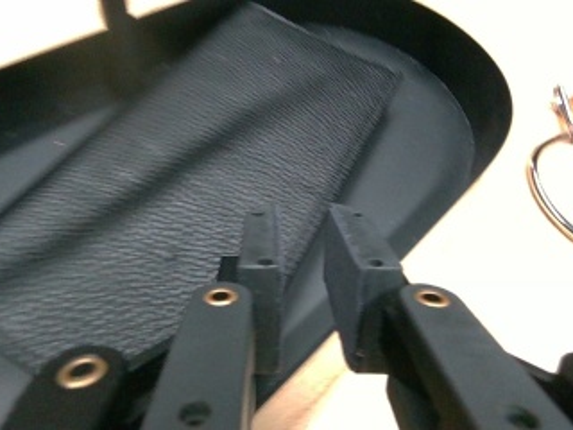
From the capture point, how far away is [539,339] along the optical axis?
0.149 metres

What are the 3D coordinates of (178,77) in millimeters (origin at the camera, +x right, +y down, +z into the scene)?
(-50, -63, 176)

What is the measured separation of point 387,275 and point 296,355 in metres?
0.068

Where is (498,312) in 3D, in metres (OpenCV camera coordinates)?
(0.081, 0.037, 0.152)

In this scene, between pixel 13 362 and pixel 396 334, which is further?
pixel 13 362

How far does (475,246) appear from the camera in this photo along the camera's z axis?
16.9 centimetres

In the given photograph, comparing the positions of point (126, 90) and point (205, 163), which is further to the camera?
point (126, 90)

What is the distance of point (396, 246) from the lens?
16.2 cm

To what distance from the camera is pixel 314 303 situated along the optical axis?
142mm

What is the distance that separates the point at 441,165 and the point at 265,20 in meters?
0.116

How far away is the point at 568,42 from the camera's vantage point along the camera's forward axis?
11.08 inches

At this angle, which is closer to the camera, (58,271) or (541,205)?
(58,271)

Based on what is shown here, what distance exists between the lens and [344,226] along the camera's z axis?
0.306 ft

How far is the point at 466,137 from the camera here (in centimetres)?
20.6

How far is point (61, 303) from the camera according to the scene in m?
0.120

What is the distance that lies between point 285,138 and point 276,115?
0.013 metres

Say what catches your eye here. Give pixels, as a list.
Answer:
- flat black textured wallet (153, 197)

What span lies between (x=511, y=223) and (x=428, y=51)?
0.108 meters
